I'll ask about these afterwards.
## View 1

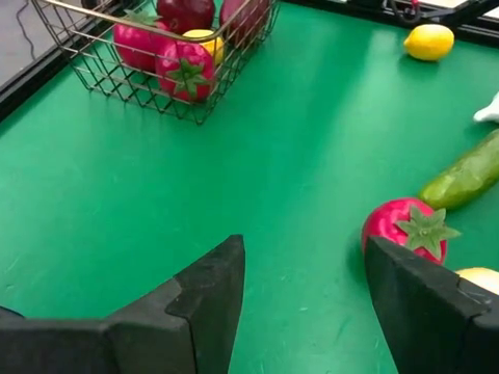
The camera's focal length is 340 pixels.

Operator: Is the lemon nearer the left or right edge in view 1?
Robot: right
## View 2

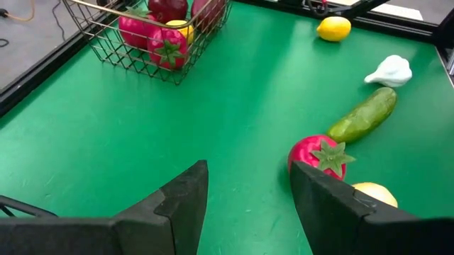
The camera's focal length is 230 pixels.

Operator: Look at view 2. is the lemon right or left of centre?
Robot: right
